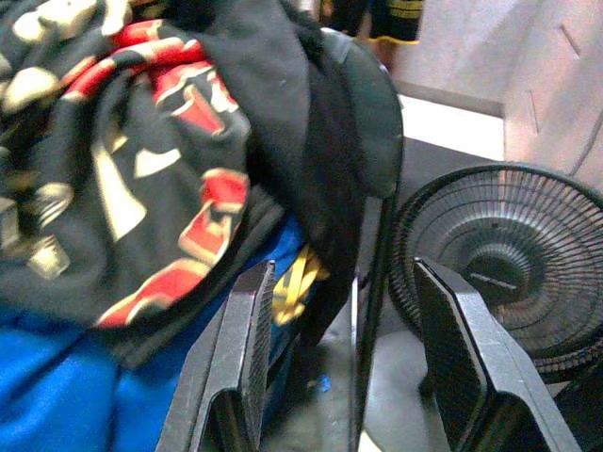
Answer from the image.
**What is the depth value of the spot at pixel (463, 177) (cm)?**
52.3 centimetres

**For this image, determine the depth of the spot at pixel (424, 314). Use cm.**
10.5 centimetres

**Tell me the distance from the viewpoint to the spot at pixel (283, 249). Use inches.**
7.3 inches

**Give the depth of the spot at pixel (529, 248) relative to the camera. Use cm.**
50.6 centimetres

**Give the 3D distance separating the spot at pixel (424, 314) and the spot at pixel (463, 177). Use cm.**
46.7 centimetres

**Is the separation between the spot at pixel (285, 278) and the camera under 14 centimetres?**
Nope

